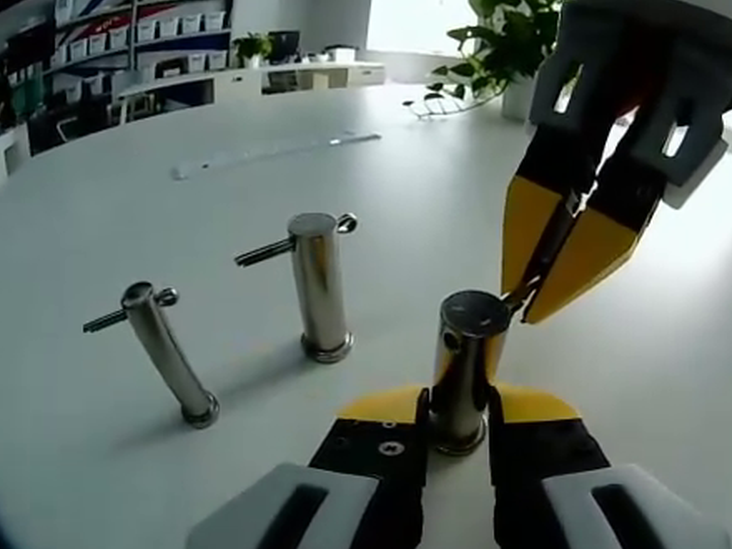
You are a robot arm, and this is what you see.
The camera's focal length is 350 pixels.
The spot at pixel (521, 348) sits 163 mm from the camera.
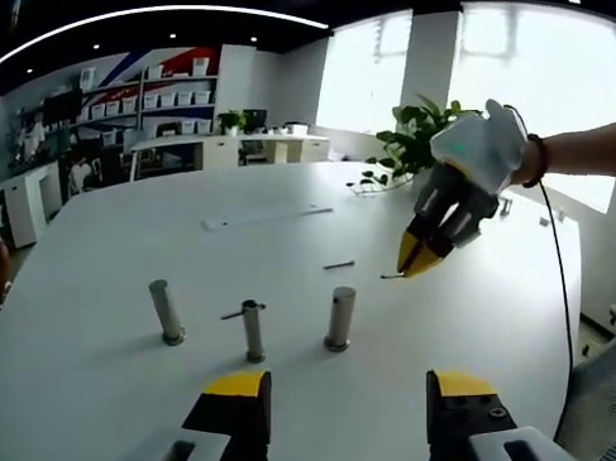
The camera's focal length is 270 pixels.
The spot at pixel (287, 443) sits 149 mm from the camera.
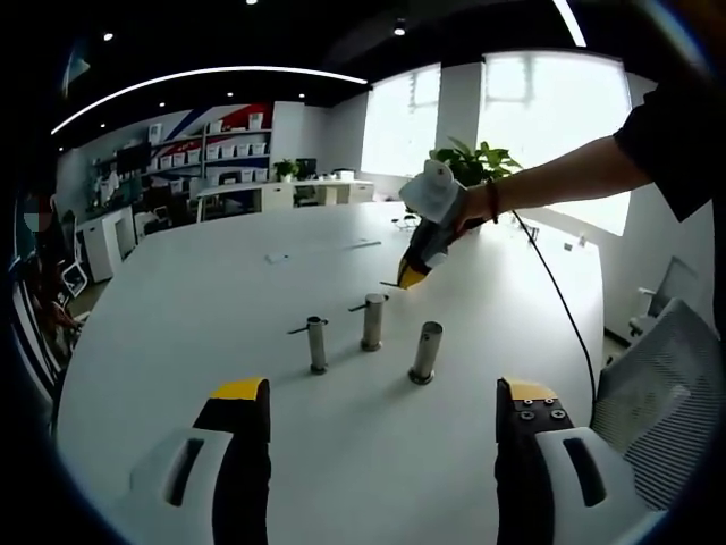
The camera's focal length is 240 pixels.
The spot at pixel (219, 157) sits 3552 mm from the camera.
